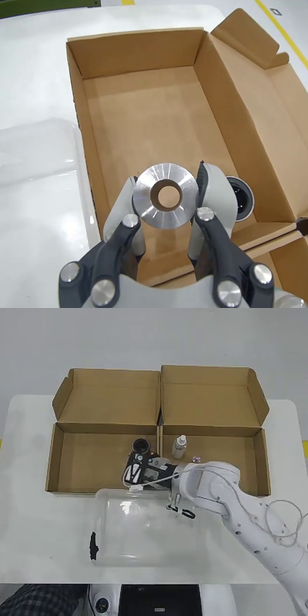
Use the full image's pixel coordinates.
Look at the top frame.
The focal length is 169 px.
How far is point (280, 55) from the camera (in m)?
0.356
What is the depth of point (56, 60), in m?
0.289
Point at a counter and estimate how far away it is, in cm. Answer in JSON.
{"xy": [7, 68], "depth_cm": 27.2}
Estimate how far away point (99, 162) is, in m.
0.241
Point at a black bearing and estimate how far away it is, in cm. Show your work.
Position in the image: (245, 202)
Edges: (238, 178), (246, 217)
Size in the image = sqrt((246 - 238)^2 + (217 - 178)^2) = 40 px
Actual size: about 4.5 cm
Distance = focal length * actual size / size in the image = 169 * 4.5 / 40 = 19.0 cm
